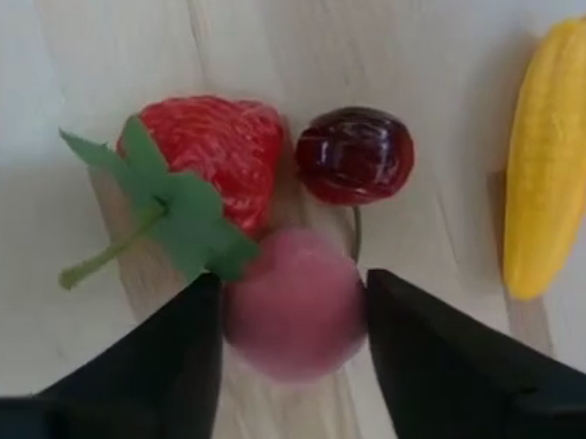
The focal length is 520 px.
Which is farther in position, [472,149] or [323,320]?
[472,149]

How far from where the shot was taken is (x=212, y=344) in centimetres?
8.6

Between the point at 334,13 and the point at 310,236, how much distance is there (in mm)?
49

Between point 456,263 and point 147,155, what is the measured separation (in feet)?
0.269

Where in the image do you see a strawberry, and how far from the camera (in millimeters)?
(204, 168), 89 millimeters

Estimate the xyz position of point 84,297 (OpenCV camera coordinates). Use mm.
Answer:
(-49, 18, 118)

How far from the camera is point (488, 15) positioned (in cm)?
12.1

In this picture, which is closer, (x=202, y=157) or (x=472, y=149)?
(x=202, y=157)

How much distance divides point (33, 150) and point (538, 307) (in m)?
0.129

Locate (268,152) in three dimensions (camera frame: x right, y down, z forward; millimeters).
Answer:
(-5, -13, 103)

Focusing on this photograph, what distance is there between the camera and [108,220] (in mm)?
115

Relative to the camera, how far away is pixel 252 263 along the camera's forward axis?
103 millimetres

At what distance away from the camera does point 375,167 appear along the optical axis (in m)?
0.104

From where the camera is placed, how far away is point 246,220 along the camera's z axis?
0.315 ft

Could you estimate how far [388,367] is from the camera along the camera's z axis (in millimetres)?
95

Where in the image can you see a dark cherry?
(355, 155)

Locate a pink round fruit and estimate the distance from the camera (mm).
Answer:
(291, 305), 100 mm

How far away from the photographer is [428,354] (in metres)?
0.079

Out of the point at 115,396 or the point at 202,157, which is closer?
the point at 115,396

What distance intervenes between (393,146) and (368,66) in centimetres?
2.5
